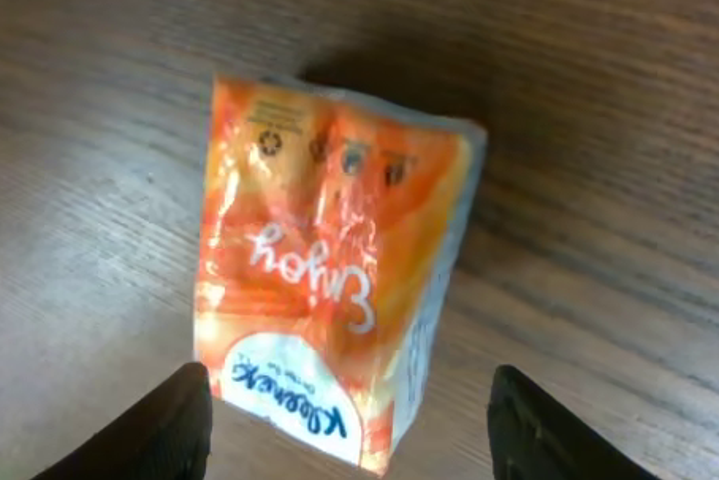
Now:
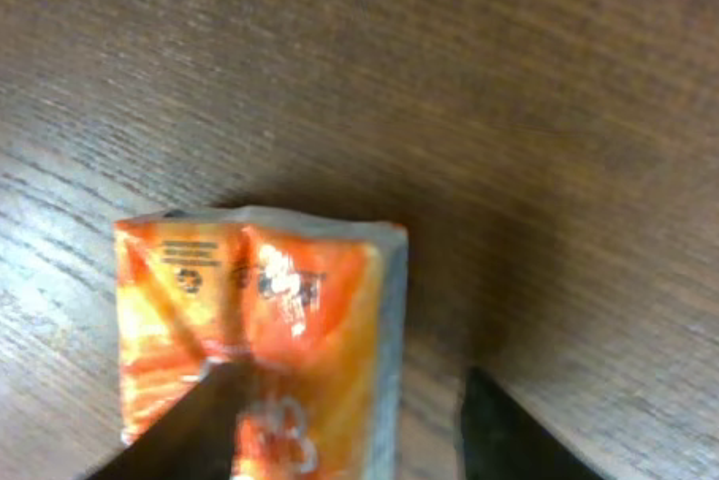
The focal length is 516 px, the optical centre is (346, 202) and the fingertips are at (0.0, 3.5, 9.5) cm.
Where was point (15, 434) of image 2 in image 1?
[132, 305]
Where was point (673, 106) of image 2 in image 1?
out of view
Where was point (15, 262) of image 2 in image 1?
[109, 148]
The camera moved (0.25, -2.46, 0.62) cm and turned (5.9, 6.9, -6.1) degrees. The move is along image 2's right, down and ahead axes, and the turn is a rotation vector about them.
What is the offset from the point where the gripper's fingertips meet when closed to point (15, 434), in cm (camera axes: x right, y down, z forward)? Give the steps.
Same point in image 1: (132, 305)
Lens distortion: small
Corrected for the turn = (132, 305) rotated by (-5.9, -6.9, 6.1) degrees = (34, 341)
Shift in y = 341 - 434 = -93 px
Pixels from centre = 341 - 202 = 139 px
Depth = (focal length · move down - pixels from centre · move ahead) / shift = (516 · (-2.46) - 139 · 0.62) / (-93) = (-1269.36 - 86.18) / (-93) = -1355.54 / (-93) = 14.6 cm
Right of the camera ≈ -9.5 cm
Down from the camera ≈ 6.7 cm
Offset = (right, down, depth) - fingertips = (-9.5, 6.7, 14.6) - (0.0, 3.5, 9.5) = (-9.5, 3.2, 5.1) cm
Between the fingers? no
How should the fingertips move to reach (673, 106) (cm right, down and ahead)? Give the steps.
Same point in image 1: out of view, so can't triangulate
Estimated depth ≈ 8.8 cm
Right of the camera = (x - centre x) · depth / focal length = (673 - 346) · 8.8 / 516 = 5.6 cm
Down from the camera = (y - centre y) · depth / focal length = (106 - 202) · 8.8 / 516 = -1.6 cm
Offset = (right, down, depth) - fingertips = (5.6, -1.6, 8.8) - (0.0, 3.5, 9.5) = (5.6, -5.1, -0.7) cm
Between the fingers? no
